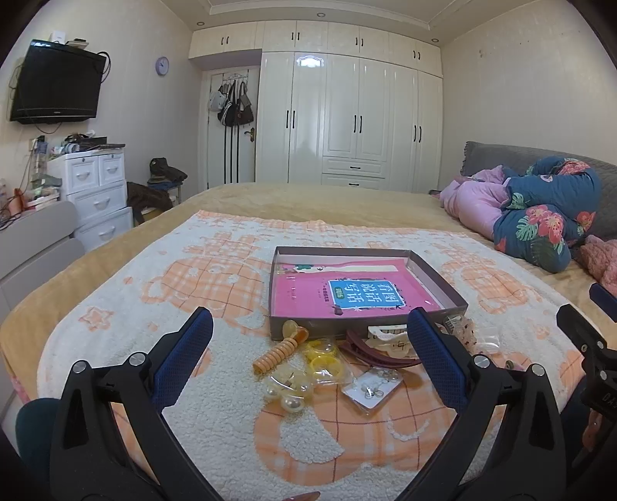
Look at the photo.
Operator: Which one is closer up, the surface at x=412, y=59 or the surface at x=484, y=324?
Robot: surface at x=484, y=324
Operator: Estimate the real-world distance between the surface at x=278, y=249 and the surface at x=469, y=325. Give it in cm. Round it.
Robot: 37
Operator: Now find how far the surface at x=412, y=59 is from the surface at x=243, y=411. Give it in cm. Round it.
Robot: 355
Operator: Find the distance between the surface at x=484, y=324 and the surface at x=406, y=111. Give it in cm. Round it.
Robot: 295
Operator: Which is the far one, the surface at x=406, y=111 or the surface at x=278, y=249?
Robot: surface at x=406, y=111
